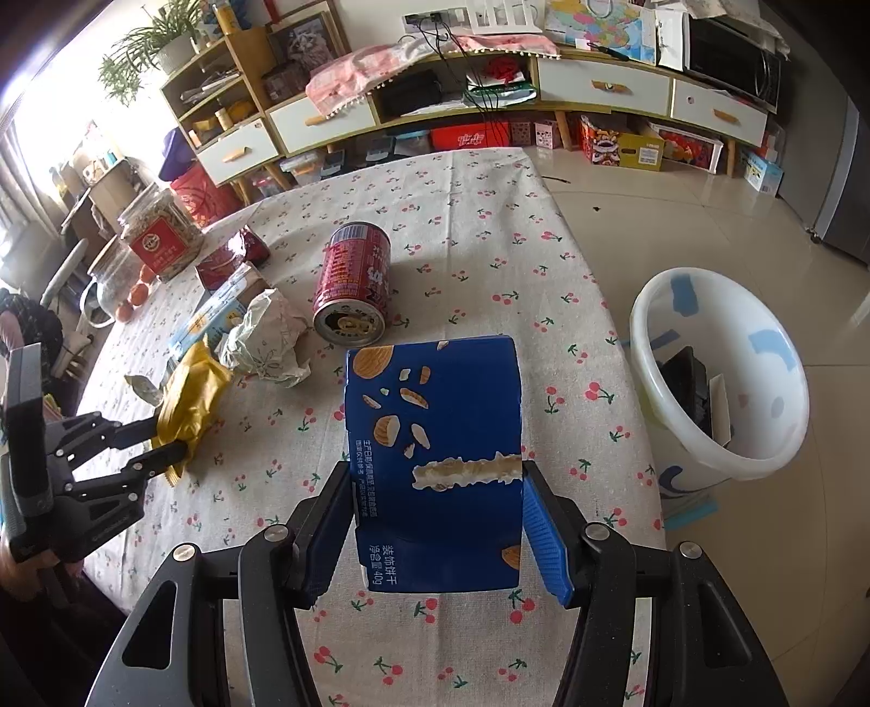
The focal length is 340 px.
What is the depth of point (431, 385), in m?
0.109
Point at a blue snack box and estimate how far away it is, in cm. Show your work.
Pixel: (433, 423)
Edges: (350, 471), (521, 461)
Apparent size = √((521 - 350)² + (471 - 461)²) = 171 px
True size ≈ 5.7 cm
Distance from the camera = focal length · true size / apparent size = 340 · 5.7 / 171 = 11.3 cm
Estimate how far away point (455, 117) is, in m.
0.897
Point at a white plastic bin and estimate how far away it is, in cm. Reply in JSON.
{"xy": [702, 310], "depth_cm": 24.8}
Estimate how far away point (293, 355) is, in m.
0.219
